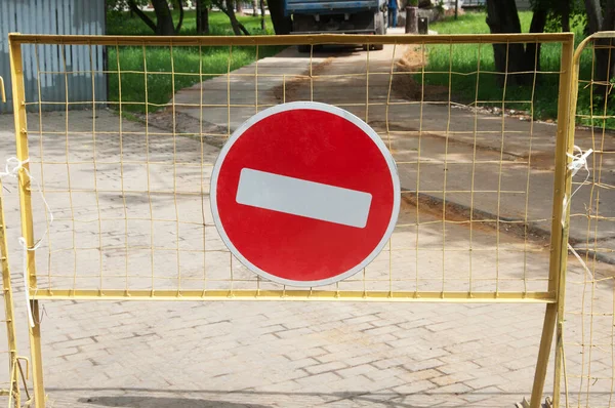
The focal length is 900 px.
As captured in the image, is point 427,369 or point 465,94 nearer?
point 427,369

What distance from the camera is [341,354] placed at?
5.59m

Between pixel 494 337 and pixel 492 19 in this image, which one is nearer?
pixel 494 337

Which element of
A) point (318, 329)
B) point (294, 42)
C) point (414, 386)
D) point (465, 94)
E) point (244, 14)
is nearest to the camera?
point (294, 42)

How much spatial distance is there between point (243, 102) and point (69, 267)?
34.2 ft

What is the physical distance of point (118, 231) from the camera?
845 cm

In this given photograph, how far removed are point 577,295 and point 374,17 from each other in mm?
22138

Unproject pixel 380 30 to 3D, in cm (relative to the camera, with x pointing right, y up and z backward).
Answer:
(234, 555, -2864)

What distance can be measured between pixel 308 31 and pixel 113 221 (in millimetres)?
20417

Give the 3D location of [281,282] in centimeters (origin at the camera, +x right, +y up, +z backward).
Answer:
(-13, -39, -446)

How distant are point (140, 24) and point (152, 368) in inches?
1906

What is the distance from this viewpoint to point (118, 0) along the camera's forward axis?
39.7m

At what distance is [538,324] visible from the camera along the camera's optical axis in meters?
6.14

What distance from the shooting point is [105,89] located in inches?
679

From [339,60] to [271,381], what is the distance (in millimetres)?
20354

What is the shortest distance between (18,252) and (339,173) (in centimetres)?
435

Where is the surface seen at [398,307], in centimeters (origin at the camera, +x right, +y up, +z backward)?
(65, -74, -647)

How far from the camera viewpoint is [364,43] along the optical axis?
436cm

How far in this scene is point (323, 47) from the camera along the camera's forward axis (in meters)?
28.3

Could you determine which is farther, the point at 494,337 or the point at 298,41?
the point at 494,337

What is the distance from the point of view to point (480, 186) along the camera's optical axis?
10398mm

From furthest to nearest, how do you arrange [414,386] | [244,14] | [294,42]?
[244,14] > [414,386] > [294,42]

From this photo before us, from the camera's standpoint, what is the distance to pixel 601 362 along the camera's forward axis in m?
5.40
